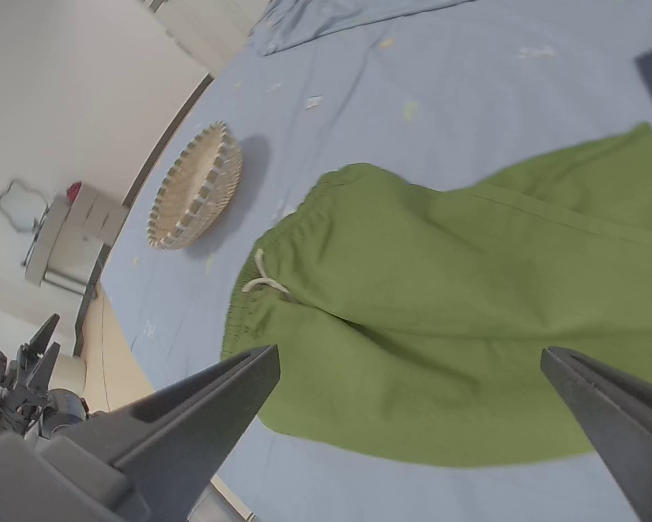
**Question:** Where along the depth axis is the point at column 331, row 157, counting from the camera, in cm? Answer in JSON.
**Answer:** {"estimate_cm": 41.9}

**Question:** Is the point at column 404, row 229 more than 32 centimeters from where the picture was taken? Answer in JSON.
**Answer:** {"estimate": false}

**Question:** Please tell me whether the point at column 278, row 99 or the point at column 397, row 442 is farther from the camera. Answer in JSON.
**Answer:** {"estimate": "point at column 278, row 99"}

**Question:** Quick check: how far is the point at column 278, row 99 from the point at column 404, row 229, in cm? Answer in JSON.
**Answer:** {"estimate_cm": 53.5}

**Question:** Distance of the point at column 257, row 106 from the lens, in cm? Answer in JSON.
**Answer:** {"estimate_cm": 67.8}

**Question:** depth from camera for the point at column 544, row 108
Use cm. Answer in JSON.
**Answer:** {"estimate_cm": 23.1}

